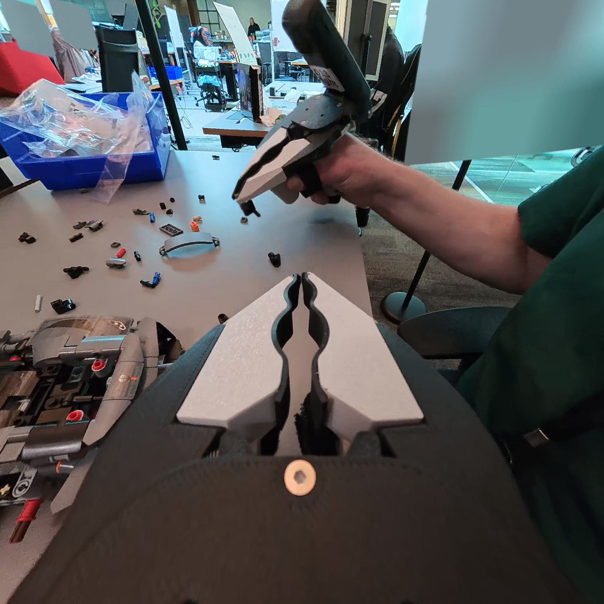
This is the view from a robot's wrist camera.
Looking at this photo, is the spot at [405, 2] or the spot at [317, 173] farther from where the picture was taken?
the spot at [405, 2]
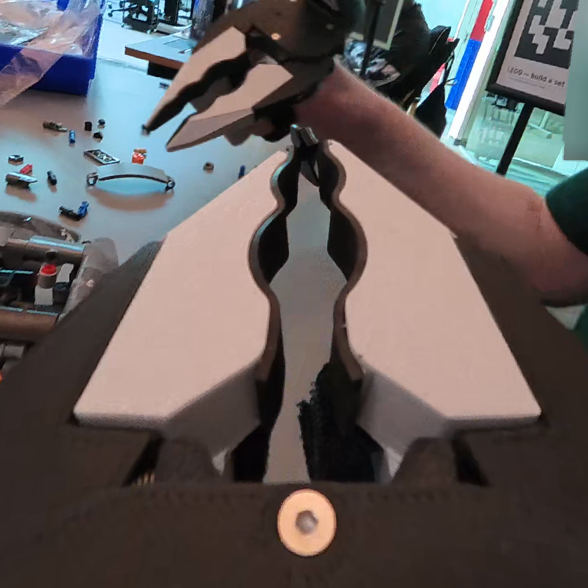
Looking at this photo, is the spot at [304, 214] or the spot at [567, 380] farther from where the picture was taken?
the spot at [304, 214]
